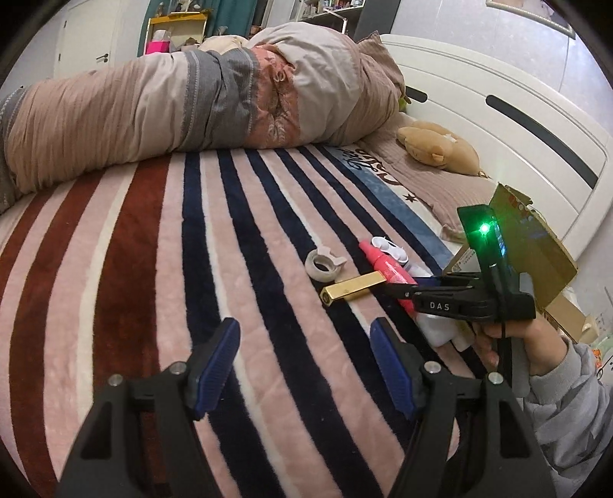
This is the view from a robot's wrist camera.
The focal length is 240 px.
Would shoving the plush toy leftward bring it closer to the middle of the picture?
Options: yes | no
yes
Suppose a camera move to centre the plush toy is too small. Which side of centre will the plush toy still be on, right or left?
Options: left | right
right
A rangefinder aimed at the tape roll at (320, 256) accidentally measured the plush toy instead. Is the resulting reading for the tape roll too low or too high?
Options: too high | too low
too high
